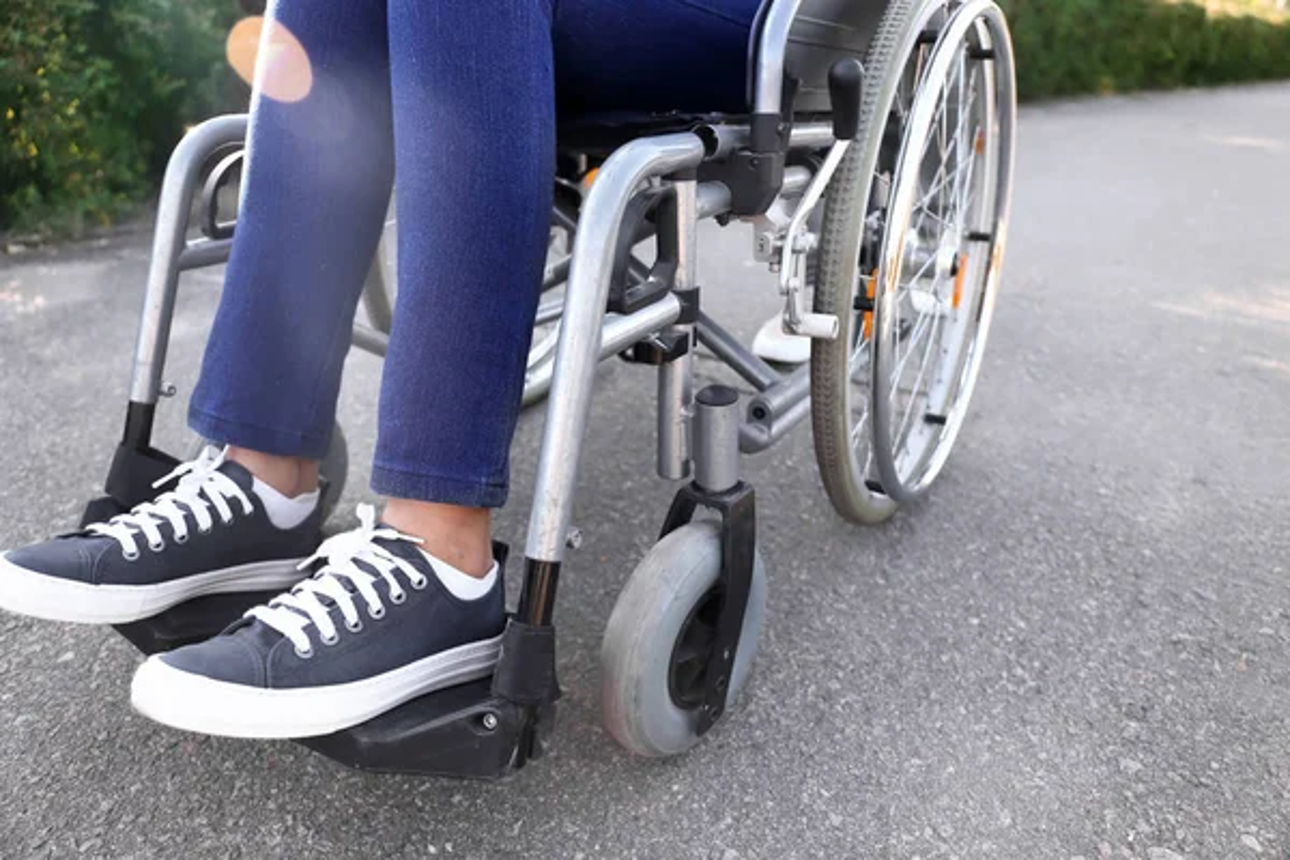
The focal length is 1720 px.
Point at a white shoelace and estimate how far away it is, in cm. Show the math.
Pixel: (334, 585)
Edge pixels: (278, 631), (411, 536)
Size in the image = sqrt((411 - 278)^2 + (631 - 536)^2) = 163 px
Actual size: about 10.9 cm
Distance from the camera = focal length * actual size / size in the image = 1720 * 10.9 / 163 = 115.0 cm
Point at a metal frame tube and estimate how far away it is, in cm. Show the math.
Pixel: (590, 332)
Edge pixels: (538, 611), (646, 138)
Size in the image = sqrt((646 - 538)^2 + (611 - 138)^2) = 485 px
Actual size: about 31.6 cm
Distance from the camera = focal length * actual size / size in the image = 1720 * 31.6 / 485 = 112.1 cm
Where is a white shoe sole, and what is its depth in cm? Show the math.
Pixel: (297, 706)
Edge pixels: (138, 710), (491, 671)
Size in the image = sqrt((491 - 138)^2 + (710 - 671)^2) = 355 px
Actual size: about 22.5 cm
Distance from the camera = focal length * actual size / size in the image = 1720 * 22.5 / 355 = 109.0 cm
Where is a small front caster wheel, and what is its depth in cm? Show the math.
Pixel: (671, 643)
Edge pixels: (637, 753), (710, 523)
Size in the image = sqrt((710 - 637)^2 + (753 - 523)^2) = 241 px
Actual size: about 17.1 cm
Distance from the camera = focal length * actual size / size in the image = 1720 * 17.1 / 241 = 122.0 cm
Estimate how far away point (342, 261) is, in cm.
128.2
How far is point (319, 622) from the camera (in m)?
1.127
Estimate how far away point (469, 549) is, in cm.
118.7
